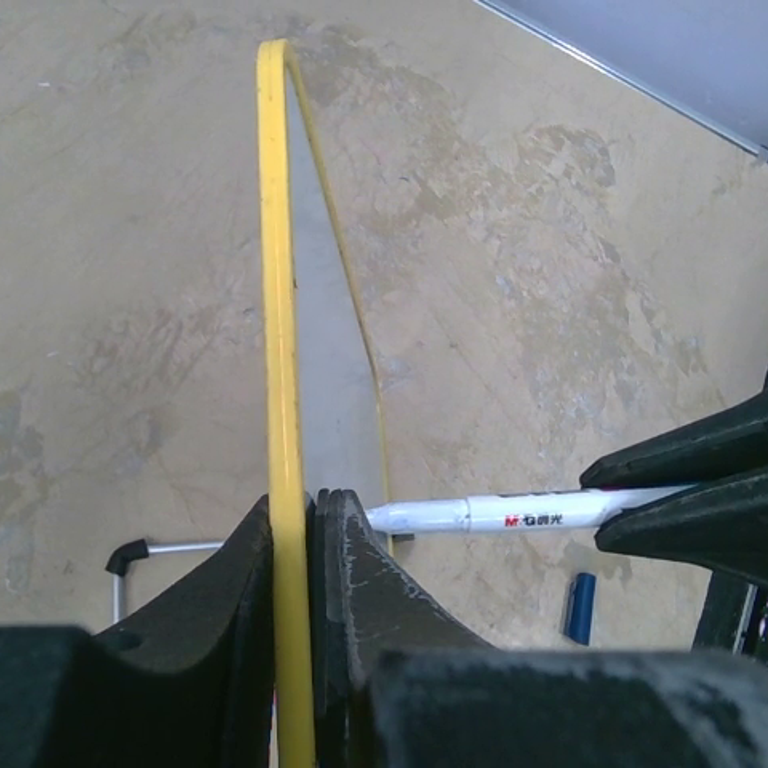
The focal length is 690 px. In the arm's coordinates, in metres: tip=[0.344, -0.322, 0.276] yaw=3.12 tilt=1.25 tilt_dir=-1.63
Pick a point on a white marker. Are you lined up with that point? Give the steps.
White marker: pixel (560, 511)
Going straight down, the gripper lands at: (311, 502)
Error right in the image ~ 0.064 m
Error up in the image ~ 0.004 m
Image right, in the arm's axes = (cos(yaw), sin(yaw)) = (cos(3.12), sin(3.12)) = (-1.000, 0.022)
Image up, in the arm's axes = (-sin(yaw), cos(yaw)) = (-0.022, -1.000)
Move = error right * image right + error up * image up = 0.064 * (-1.000, 0.022) + 0.004 * (-0.022, -1.000) = (-0.064, -0.003) m
Target = tip + move = (0.344, -0.322) + (-0.064, -0.003) = (0.280, -0.325) m
Length of the move = sqrt((-0.064)**2 + (-0.003)**2) = 0.064 m
Lined up (within 0.02 m)? 0.064 >= 0.02, so no
